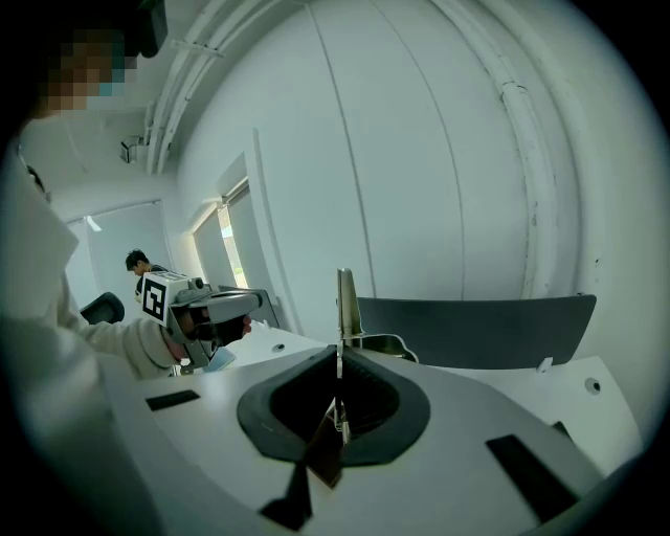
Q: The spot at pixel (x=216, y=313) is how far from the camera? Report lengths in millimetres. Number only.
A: 178
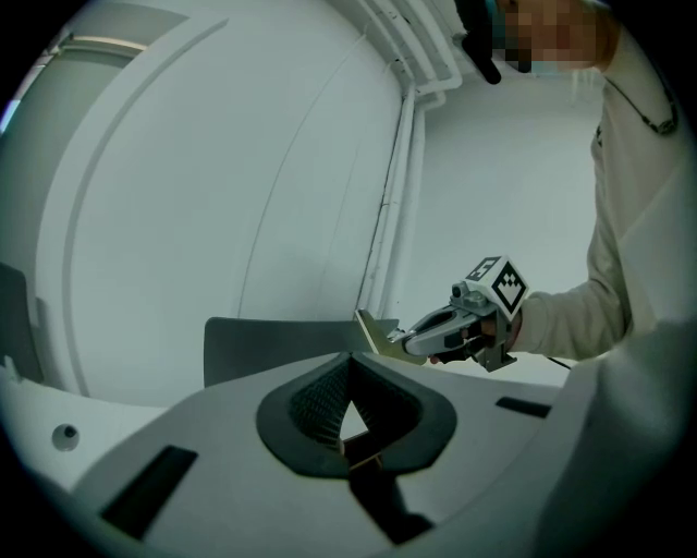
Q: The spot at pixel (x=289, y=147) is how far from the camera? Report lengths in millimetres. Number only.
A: 417
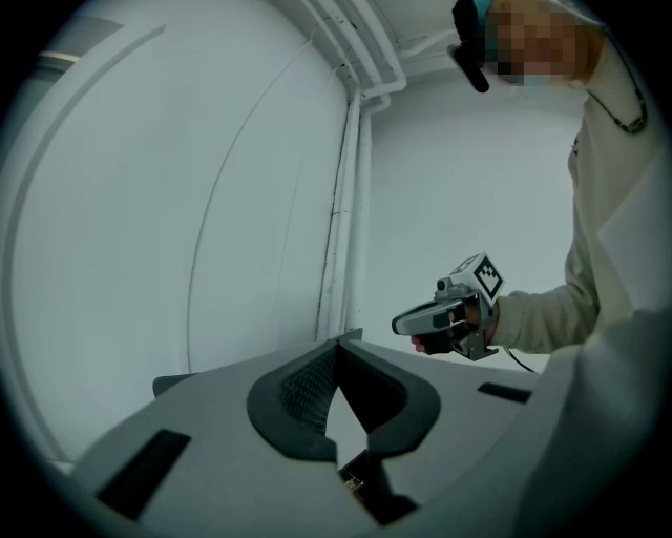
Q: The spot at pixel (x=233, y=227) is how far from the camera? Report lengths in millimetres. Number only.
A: 384
